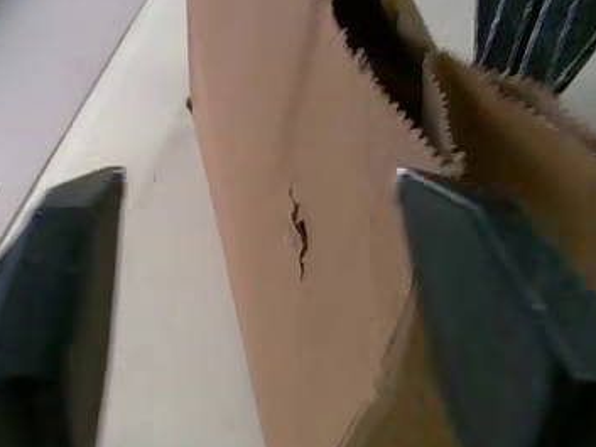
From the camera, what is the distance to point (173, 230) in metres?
0.288

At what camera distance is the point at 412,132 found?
99 mm

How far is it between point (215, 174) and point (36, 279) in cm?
21.8

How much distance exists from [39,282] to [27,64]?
367 mm

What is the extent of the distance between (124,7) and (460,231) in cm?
39.4

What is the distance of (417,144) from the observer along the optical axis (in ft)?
0.322

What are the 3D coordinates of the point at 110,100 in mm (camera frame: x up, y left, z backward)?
(68, 103, -358)

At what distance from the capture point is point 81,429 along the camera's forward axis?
7.4 cm

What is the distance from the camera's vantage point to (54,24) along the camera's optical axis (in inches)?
16.52

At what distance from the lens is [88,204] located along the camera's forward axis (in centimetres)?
8.1

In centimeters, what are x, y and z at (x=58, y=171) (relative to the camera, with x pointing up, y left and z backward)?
(2.5, 11.8, -32.1)

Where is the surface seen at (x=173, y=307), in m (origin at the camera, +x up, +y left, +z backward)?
(-0.033, 0.048, -0.260)

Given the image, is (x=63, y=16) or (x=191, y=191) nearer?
(x=191, y=191)

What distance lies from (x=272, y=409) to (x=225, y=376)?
0.031 meters

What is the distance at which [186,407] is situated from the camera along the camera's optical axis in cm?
23.1

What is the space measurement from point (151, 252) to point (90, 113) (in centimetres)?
11.2

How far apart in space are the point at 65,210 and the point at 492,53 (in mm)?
102

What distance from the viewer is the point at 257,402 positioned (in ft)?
0.756

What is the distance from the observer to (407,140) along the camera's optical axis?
10.0 cm
